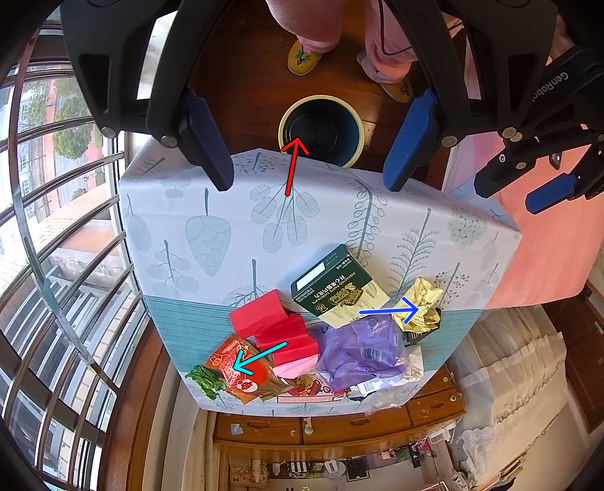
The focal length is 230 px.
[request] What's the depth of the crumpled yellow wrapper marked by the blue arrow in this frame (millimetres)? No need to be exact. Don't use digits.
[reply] three hundred twenty-two millimetres
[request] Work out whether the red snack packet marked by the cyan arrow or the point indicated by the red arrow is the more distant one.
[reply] the point indicated by the red arrow
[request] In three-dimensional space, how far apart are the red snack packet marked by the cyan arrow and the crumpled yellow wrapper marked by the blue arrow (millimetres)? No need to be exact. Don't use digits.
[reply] three hundred sixteen millimetres
